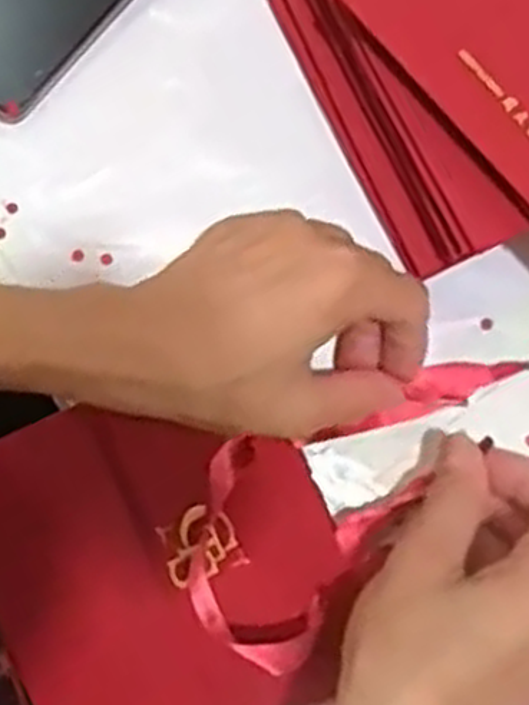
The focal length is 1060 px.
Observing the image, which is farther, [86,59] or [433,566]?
[86,59]

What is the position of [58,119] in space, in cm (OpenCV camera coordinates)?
(-8.8, -9.9, 43.8)

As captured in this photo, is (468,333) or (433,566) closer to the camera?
(433,566)

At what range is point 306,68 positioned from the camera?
17.55 inches

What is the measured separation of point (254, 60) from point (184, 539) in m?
0.203

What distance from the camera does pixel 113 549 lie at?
1.404ft

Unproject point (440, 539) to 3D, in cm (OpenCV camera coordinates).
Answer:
(6.1, 6.4, 38.3)

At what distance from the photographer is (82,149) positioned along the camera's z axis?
1.438 ft

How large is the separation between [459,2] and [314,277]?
0.407 ft

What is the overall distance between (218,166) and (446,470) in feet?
0.510

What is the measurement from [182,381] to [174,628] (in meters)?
0.124

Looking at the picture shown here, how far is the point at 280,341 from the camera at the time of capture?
0.361m

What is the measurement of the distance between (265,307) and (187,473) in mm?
93

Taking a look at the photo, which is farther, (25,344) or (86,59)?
(86,59)

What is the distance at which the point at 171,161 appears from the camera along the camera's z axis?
1.452 ft

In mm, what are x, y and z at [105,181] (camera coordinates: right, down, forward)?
(-67, -73, 439)

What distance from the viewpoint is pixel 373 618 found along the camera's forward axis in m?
0.356

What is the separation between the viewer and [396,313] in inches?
15.30

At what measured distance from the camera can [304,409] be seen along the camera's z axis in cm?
37.9

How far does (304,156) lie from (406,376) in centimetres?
10.5

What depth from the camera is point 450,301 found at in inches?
17.46
